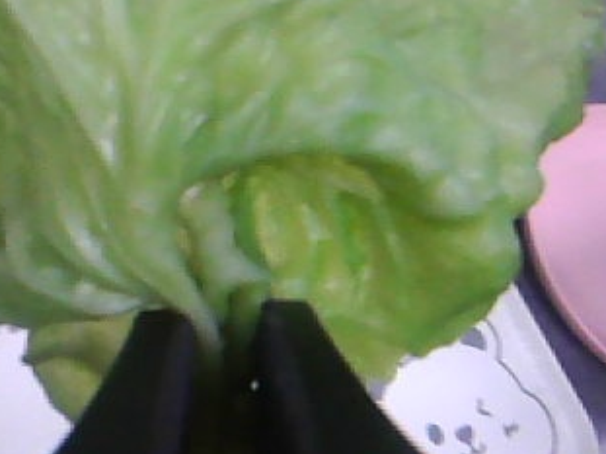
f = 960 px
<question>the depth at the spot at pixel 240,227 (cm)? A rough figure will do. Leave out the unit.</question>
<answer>12</answer>
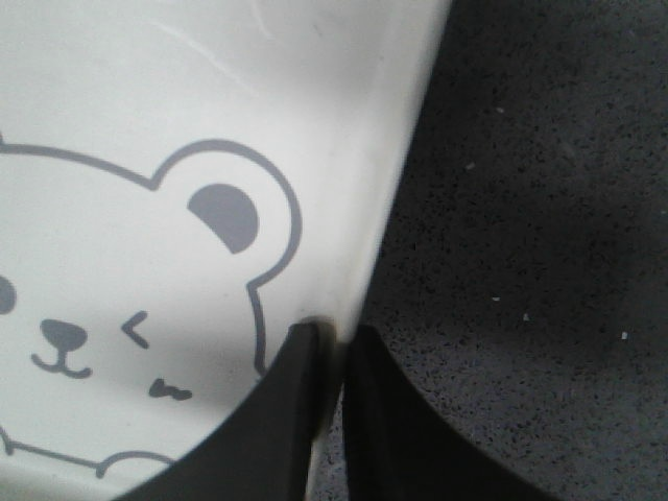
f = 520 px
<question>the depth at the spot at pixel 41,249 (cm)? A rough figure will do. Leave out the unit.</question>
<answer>12</answer>
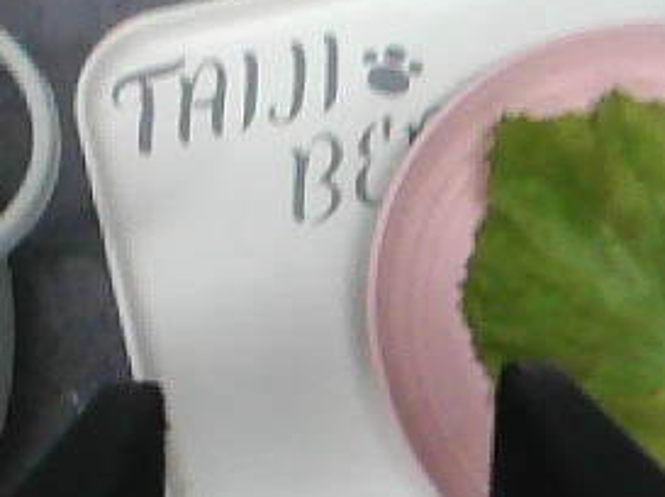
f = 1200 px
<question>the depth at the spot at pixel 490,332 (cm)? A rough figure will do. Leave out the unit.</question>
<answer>38</answer>
